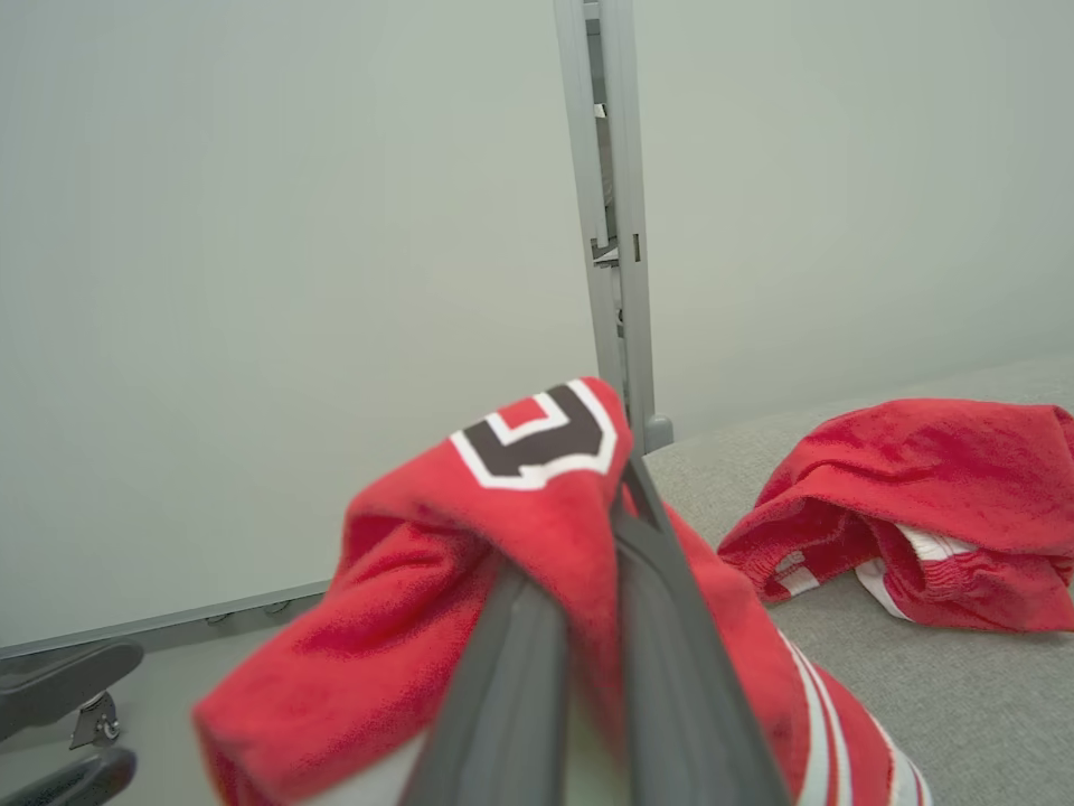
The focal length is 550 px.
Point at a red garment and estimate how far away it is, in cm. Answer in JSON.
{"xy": [951, 494], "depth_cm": 27.0}
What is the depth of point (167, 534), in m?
0.756
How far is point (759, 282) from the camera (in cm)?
75.5
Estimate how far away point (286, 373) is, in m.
0.696
